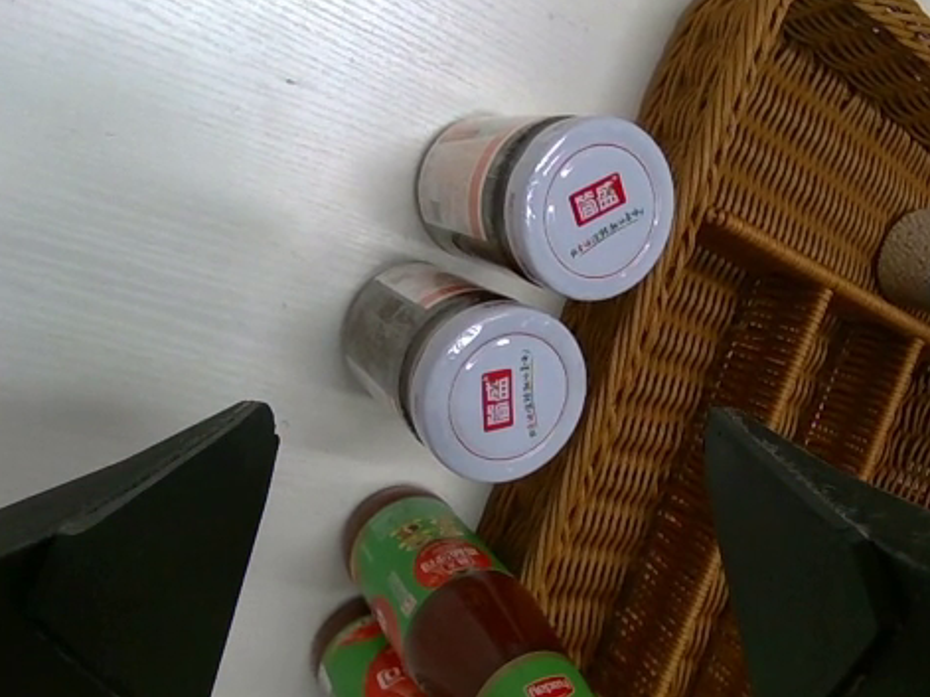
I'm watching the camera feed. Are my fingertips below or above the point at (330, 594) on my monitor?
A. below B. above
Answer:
B
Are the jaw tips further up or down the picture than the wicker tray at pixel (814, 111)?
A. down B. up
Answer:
A
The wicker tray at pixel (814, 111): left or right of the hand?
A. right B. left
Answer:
A
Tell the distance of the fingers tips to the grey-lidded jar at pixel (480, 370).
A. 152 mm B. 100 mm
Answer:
B
